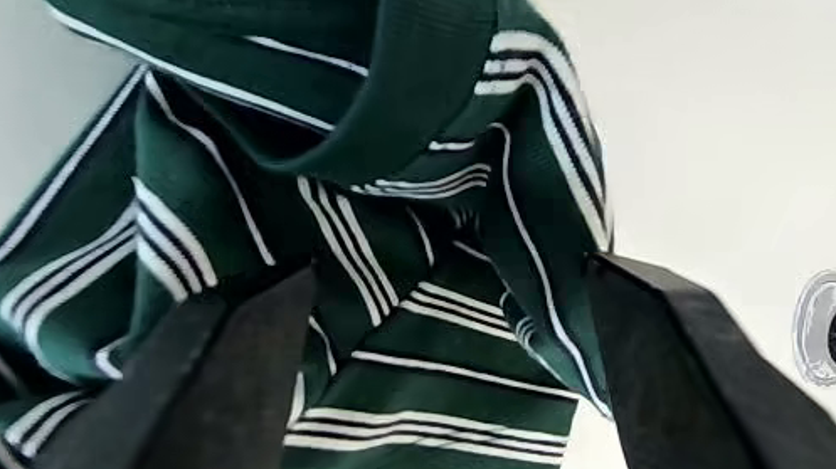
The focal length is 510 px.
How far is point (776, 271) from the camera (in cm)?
24.8
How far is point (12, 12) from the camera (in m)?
0.111
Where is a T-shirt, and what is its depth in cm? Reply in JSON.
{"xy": [355, 52], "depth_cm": 8.5}
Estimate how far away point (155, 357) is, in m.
0.063
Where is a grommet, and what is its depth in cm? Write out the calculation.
Pixel: (821, 330)
Endpoints: (826, 271), (826, 385)
Size in pixels = 385 − 271 = 114 px
Actual size ≈ 6.2 cm
Distance = focal length × actual size / size in pixels = 510 × 6.2 / 114 = 27.7 cm
